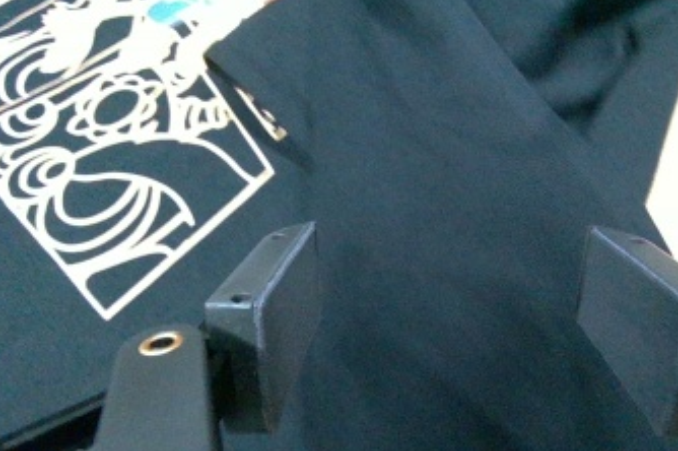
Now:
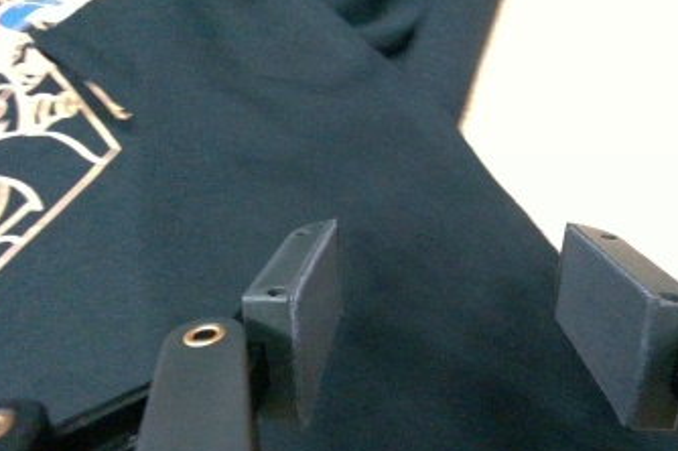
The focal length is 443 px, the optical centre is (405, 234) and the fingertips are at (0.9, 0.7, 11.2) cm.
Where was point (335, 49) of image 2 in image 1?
[513, 109]
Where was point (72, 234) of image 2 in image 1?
[224, 254]
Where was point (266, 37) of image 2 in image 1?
[443, 86]
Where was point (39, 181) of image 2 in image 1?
[191, 192]
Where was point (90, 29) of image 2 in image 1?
[257, 45]
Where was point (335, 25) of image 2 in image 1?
[514, 81]
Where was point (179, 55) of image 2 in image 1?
[349, 89]
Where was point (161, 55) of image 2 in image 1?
[331, 86]
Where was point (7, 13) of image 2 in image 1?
[156, 6]
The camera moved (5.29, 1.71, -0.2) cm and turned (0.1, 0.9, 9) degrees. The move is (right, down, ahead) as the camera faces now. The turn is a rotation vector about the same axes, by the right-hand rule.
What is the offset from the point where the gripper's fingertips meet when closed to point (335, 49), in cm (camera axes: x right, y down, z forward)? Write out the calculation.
In image 1: (513, 109)
Lens distortion: small
Without the rotation = (513, 109) rotated by (-0.1, -0.9, -9) degrees = (485, 95)
Parallax in x = 485 - 335 = 150 px
Pixels from centre = 485 - 405 = 80 px
Depth = (focal length * move right - pixels from centre * move ahead) / parallax = (443 * 5.29 - 80 * (-0.2)) / 150 = (2343.47 - (-16)) / 150 = 2359.47 / 150 = 15.7 cm
Right of the camera = (x - centre x) * depth / focal length = (335 - 405) * 15.7 / 443 = -2.5 cm
Down from the camera = (y - centre y) * depth / focal length = (49 - 234) * 15.7 / 443 = -6.6 cm
From the fingertips = (right, down, depth) - fingertips = (-2.5, -6.6, 15.7) - (0.9, 0.7, 11.2) = (-3.4, -7.3, 4.5) cm
Would the fingertips close on that exact spot? no
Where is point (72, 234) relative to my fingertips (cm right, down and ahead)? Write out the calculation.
In image 1: (224, 254)
Lens distortion: small
Without the rotation = (224, 254) rotated by (-0.1, -0.9, -9) degrees = (221, 284)
Parallax in x = 221 - 72 = 149 px
Pixels from centre = 221 - 405 = -184 px
Depth = (focal length * move right - pixels from centre * move ahead) / parallax = (443 * 5.29 - (-184) * (-0.2)) / 149 = (2343.47 - 36.8) / 149 = 2306.67 / 149 = 15.5 cm
Right of the camera = (x - centre x) * depth / focal length = (72 - 405) * 15.5 / 443 = -11.7 cm
Down from the camera = (y - centre y) * depth / focal length = (234 - 234) * 15.5 / 443 = 0.0 cm
From the fingertips = (right, down, depth) - fingertips = (-11.7, 0.0, 15.5) - (0.9, 0.7, 11.2) = (-12.6, -0.7, 4.3) cm
Would the fingertips close on that exact spot? no
